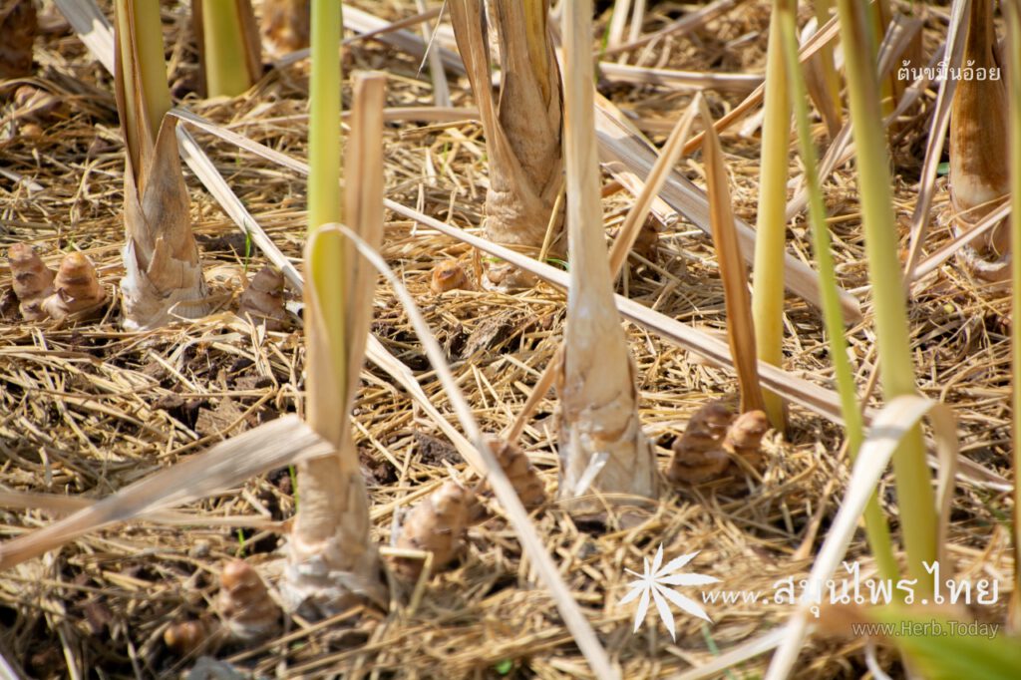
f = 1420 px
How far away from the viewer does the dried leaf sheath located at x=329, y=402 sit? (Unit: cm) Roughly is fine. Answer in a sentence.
From the lens, the dried leaf sheath located at x=329, y=402 is about 70 centimeters away.
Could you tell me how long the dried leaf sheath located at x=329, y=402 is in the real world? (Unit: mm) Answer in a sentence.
The longest side of the dried leaf sheath located at x=329, y=402 is approximately 272 millimeters.
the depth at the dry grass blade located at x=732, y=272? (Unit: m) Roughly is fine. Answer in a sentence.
The estimated depth of the dry grass blade located at x=732, y=272 from the camera is 0.78 meters.
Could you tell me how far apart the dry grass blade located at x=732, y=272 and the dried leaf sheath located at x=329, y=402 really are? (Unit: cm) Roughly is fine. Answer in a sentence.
The actual distance between the dry grass blade located at x=732, y=272 and the dried leaf sheath located at x=329, y=402 is close to 24 centimeters.
